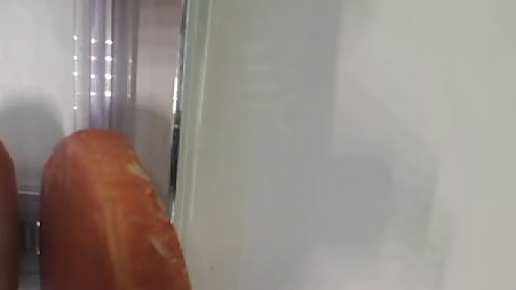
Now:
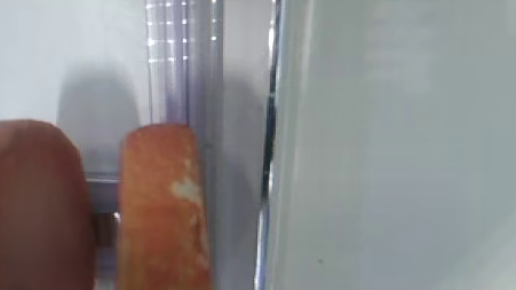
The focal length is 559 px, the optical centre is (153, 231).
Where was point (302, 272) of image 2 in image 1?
[198, 277]
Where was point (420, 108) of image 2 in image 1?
[287, 144]
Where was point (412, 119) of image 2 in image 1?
[281, 152]
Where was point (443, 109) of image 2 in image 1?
[303, 145]
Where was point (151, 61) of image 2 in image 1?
[77, 93]
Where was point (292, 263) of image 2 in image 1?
[190, 269]
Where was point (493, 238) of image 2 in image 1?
[342, 249]
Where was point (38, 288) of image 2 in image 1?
out of view
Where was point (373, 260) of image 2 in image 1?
[254, 267]
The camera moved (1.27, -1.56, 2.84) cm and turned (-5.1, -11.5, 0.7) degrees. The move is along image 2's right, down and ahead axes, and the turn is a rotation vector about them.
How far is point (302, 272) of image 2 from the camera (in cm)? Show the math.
Match in image 1: (198, 277)
Lens distortion: small
Corrected for the turn = (198, 277) rotated by (5.1, 11.5, -0.7) degrees = (314, 226)
Shift in y = 226 - 272 = -46 px
Pixels from centre = 226 - 231 = -5 px
Depth = (focal length * move down - pixels from centre * move ahead) / shift = (559 * (-1.56) - (-5) * 2.84) / (-46) = (-872.04 - (-14.2)) / (-46) = -857.84 / (-46) = 18.6 cm
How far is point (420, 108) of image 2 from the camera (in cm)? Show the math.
Match in image 1: (287, 144)
Lens distortion: small
Corrected for the turn = (287, 144) rotated by (5.1, 11.5, -0.7) degrees = (416, 81)
Shift in y = 81 - 108 = -27 px
Pixels from centre = 81 - 231 = -150 px
Depth = (focal length * move down - pixels from centre * move ahead) / shift = (559 * (-1.56) - (-150) * 2.84) / (-27) = (-872.04 - (-426)) / (-27) = -446.04 / (-27) = 16.5 cm
